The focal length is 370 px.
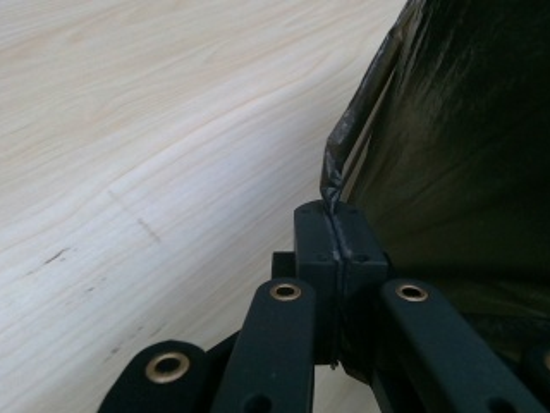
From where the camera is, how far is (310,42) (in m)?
0.34

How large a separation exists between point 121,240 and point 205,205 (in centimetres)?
5.1

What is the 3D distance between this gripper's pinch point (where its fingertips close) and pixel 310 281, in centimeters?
3.3

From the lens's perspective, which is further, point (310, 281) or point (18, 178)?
point (18, 178)

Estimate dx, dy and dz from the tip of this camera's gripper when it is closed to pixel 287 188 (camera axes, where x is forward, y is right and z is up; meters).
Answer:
(0.137, -0.006, 0.020)

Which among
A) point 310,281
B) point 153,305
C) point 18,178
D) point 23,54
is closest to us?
point 310,281

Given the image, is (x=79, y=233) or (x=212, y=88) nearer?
(x=79, y=233)

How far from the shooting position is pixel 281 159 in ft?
0.86

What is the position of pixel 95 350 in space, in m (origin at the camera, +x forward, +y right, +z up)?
(0.178, -0.084, -0.067)

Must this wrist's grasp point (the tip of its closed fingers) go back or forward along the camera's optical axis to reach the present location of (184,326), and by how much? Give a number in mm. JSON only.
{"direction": "forward", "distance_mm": 79}

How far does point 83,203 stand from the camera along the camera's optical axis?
0.705ft

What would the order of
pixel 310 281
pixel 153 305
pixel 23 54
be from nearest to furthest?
pixel 310 281
pixel 153 305
pixel 23 54

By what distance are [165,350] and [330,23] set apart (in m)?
0.37

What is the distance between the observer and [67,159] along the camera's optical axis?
8.96 inches

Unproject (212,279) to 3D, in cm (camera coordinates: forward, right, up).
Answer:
(20.7, -3.4, -4.0)

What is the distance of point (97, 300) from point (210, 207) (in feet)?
0.26

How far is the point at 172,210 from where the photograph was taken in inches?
8.81

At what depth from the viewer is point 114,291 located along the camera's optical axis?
0.19 metres

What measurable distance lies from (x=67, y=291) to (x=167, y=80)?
165mm

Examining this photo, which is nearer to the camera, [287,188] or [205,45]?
[287,188]

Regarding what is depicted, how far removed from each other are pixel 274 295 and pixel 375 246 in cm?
2.8

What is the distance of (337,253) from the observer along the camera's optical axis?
0.09 metres

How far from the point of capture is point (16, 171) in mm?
217

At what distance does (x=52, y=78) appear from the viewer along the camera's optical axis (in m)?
0.26

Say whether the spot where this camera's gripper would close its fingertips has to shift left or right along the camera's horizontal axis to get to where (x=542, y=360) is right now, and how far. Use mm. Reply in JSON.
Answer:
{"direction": "right", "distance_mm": 26}

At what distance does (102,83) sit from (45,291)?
0.15m

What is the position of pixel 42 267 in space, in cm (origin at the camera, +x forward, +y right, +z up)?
(19.3, -11.7, -3.1)
